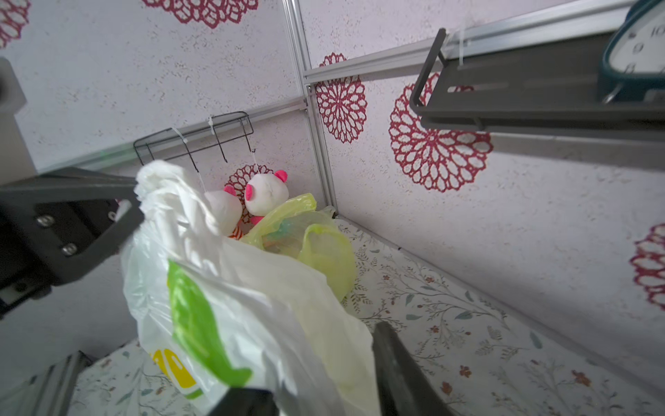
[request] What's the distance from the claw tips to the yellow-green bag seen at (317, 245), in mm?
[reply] 306 millimeters
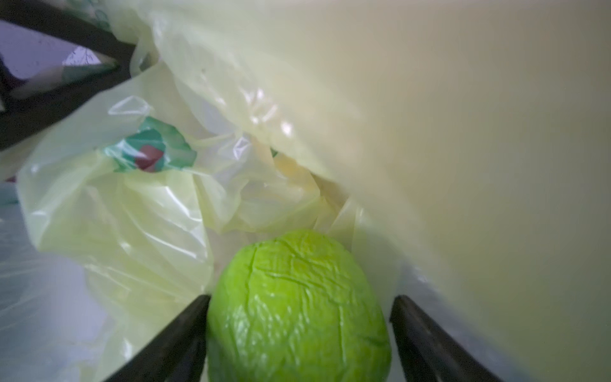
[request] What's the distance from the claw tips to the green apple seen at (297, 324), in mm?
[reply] 26 millimeters
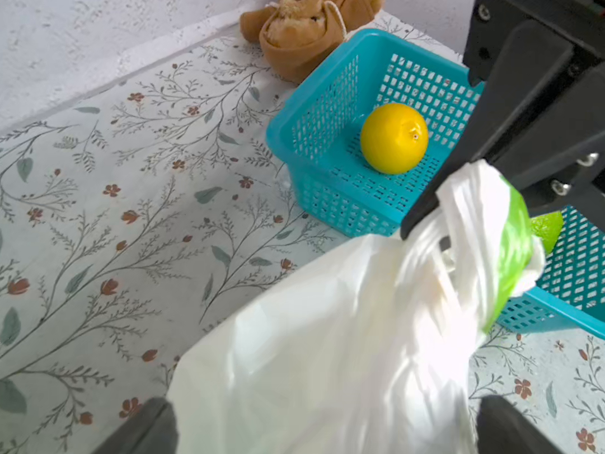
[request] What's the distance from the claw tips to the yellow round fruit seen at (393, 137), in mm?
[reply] 372 millimeters
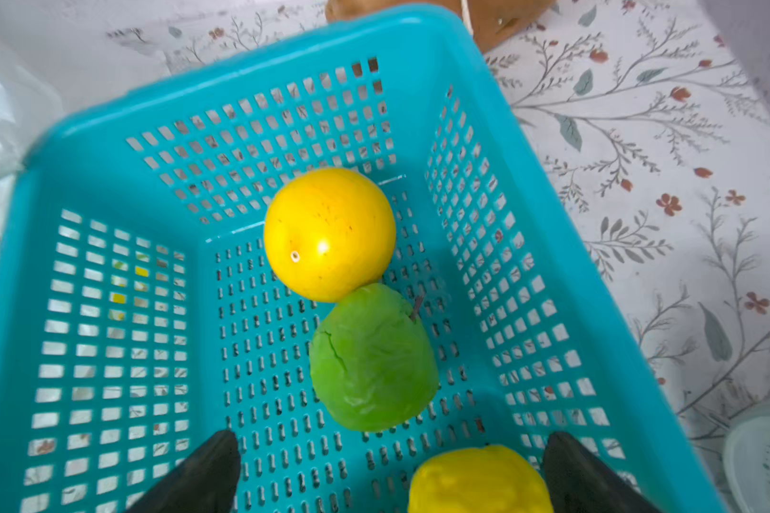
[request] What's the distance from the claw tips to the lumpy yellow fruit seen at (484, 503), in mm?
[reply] 75 millimeters
